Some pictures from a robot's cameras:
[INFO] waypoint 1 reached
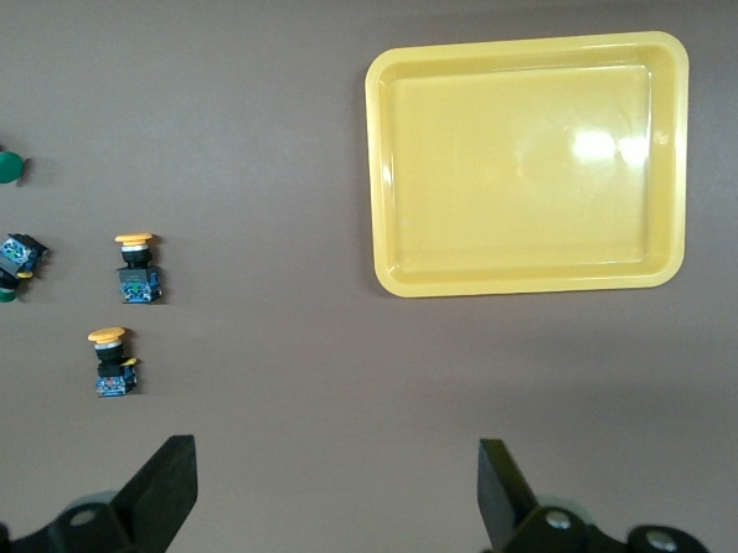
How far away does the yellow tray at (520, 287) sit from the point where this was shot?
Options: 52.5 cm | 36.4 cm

52.5 cm

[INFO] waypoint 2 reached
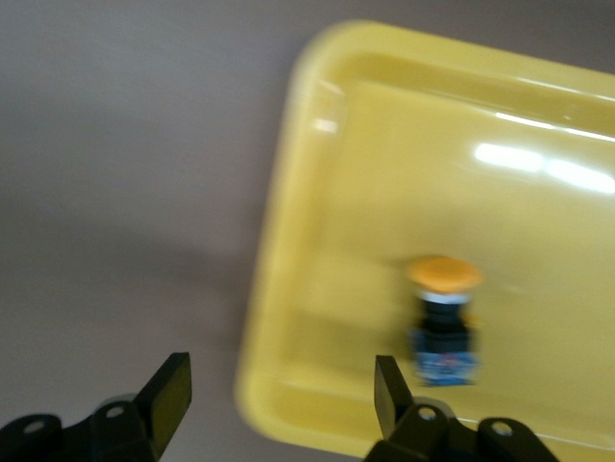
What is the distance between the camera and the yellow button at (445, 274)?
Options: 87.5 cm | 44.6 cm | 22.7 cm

22.7 cm

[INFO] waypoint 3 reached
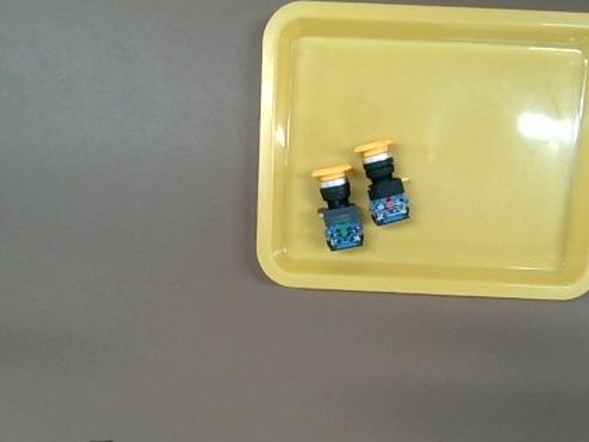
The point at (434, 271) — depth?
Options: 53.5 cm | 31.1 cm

53.5 cm

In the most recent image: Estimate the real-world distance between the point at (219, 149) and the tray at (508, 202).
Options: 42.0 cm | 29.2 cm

29.2 cm

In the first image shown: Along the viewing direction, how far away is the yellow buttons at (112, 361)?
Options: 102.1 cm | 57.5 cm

57.5 cm

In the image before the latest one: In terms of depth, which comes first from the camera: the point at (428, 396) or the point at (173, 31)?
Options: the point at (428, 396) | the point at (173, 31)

the point at (173, 31)

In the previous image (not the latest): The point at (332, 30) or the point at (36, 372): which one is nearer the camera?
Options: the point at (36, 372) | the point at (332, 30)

the point at (332, 30)

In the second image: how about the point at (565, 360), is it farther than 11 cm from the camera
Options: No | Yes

Yes

